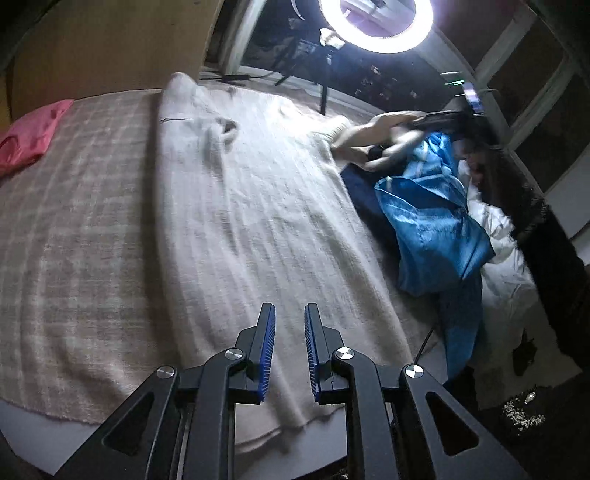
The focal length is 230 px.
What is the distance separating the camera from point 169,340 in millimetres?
152

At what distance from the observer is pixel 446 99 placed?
2.160ft

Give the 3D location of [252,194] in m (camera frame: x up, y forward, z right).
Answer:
(0.061, 0.254, -0.045)

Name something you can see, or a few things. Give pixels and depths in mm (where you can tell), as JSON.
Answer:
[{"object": "large cream fuzzy knit sweater", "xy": [236, 207], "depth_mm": 237}, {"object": "folded pink cloth", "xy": [30, 137]}, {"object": "shiny blue satin garment", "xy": [431, 222], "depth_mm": 257}, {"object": "beige checked blanket", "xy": [74, 207]}]

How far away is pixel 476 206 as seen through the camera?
391 millimetres

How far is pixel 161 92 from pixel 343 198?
40.1 centimetres

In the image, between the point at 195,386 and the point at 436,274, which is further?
the point at 436,274

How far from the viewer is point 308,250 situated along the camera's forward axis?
235 mm

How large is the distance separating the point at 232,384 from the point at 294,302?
137mm

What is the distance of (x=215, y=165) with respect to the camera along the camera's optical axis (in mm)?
261

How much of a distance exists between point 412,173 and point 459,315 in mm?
232

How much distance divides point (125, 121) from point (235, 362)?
15.13 inches

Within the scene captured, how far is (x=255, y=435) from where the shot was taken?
132mm

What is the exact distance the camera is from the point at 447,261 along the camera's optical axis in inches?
9.34

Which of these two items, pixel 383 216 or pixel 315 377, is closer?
pixel 315 377

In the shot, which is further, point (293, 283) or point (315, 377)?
point (293, 283)

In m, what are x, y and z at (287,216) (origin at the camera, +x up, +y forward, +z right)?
(0.035, 0.250, -0.005)

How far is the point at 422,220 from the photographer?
0.258 m
